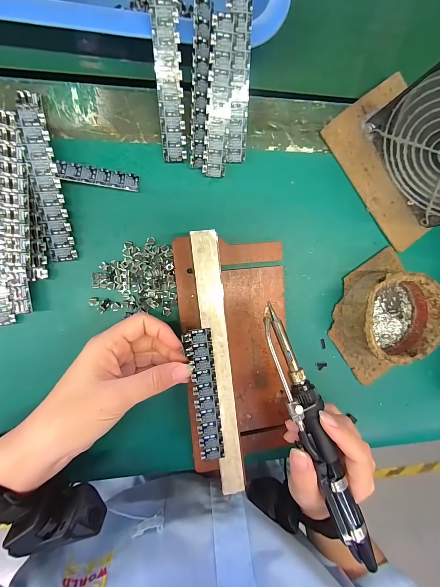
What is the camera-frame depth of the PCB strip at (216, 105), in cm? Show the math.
Edges: (225, 12), (213, 178)
Physical span parallel to the image plane ≈ 13.4 cm
Span in pixels = √((225 - 213)² + (178 - 12)²) = 166 px
Focal length ≈ 280 px
Depth = focal length × physical span / span in pixels = 280 × 13.4 / 166 = 22.6 cm
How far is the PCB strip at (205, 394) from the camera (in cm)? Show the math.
Edges: (195, 329), (210, 460)
Physical span parallel to the image plane ≈ 10.6 cm
Span in pixels = √((210 - 195)² + (460 - 329)²) = 132 px
Depth = focal length × physical span / span in pixels = 280 × 10.6 / 132 = 22.5 cm
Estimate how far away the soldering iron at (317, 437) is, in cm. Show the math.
Edges: (269, 302), (359, 563)
Physical span parallel to the image plane ≈ 20.7 cm
Span in pixels = √((359 - 269)² + (563 - 302)²) = 276 px
Depth = focal length × physical span / span in pixels = 280 × 20.7 / 276 = 21.0 cm
